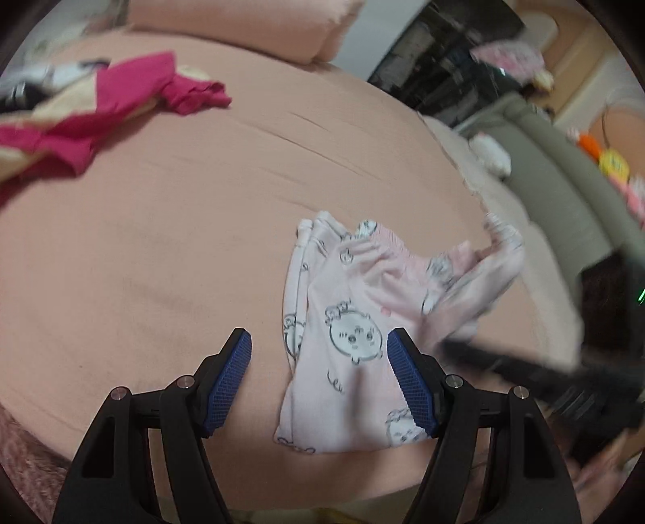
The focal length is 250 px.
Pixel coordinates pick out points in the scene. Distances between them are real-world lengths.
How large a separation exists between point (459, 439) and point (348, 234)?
0.668 ft

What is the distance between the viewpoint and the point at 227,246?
0.589ft

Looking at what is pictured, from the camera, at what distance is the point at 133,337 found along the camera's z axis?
0.113 m

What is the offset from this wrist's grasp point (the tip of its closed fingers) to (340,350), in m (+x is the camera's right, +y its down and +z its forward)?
(0.015, 0.021, 0.032)

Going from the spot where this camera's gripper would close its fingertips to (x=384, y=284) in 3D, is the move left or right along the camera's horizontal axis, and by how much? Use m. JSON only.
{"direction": "right", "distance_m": 0.057}

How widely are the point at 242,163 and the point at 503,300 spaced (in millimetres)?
476

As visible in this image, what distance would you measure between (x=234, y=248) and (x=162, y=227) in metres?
0.060

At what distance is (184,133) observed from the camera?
0.225 m

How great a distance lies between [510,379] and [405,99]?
7.747 feet

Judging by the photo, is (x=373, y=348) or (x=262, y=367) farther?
(x=373, y=348)

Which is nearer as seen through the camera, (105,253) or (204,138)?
(105,253)

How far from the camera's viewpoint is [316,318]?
0.169m

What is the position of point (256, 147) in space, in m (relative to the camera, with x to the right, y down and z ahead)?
(-0.072, -0.142, 0.266)

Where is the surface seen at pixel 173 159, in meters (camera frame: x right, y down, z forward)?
(-0.141, -0.106, 0.199)

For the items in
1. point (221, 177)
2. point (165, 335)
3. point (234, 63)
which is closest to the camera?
point (165, 335)

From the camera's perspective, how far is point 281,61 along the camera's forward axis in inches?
23.53

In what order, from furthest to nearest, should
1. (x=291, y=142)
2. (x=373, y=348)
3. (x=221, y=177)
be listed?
1. (x=291, y=142)
2. (x=221, y=177)
3. (x=373, y=348)

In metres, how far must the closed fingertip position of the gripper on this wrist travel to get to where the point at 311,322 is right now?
0.036

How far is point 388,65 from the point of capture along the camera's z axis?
151.7cm

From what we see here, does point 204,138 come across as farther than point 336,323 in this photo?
Yes

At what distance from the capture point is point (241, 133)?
0.884ft

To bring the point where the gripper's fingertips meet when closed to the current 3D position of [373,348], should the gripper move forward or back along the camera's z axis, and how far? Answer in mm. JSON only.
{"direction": "forward", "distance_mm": 42}

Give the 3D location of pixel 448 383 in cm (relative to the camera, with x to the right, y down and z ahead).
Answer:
(4.6, 4.1, 7.2)

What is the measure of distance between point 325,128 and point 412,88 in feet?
6.615

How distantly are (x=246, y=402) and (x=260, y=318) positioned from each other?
0.187ft

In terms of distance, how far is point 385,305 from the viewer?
20.0 centimetres

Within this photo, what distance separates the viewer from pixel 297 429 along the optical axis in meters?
0.125
